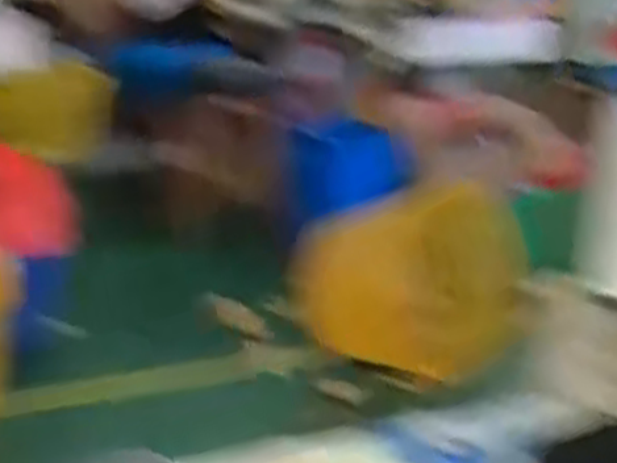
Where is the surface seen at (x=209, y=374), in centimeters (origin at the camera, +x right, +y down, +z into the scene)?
(-24.5, 35.5, 254.4)

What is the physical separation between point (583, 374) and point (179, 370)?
6.333 ft

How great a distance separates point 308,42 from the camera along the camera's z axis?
115.34 inches

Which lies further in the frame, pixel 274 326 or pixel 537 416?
pixel 274 326

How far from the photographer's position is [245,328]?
282.5cm

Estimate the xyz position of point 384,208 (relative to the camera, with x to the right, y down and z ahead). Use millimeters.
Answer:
(204, -62, 2732)

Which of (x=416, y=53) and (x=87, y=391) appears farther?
(x=416, y=53)

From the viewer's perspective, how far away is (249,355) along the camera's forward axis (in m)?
2.85

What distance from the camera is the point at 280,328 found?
2.85 m

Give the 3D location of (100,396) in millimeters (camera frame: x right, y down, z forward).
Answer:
(-488, 387, 2406)

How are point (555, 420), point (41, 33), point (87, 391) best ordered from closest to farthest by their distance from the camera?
point (555, 420) < point (87, 391) < point (41, 33)

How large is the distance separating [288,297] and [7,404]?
2.677 feet

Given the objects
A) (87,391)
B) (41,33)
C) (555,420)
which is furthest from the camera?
(41,33)

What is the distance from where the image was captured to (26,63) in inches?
105.15

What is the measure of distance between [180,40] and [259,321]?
2.685 ft

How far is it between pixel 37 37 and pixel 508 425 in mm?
2181

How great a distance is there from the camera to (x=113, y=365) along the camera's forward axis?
2.77m

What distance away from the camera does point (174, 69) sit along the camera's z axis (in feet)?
9.54

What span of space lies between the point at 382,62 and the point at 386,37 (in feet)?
0.42

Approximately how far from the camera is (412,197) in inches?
106.52

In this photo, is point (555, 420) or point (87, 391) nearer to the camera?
point (555, 420)

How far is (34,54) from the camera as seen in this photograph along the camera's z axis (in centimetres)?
267.1

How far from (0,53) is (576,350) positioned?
2.22 metres
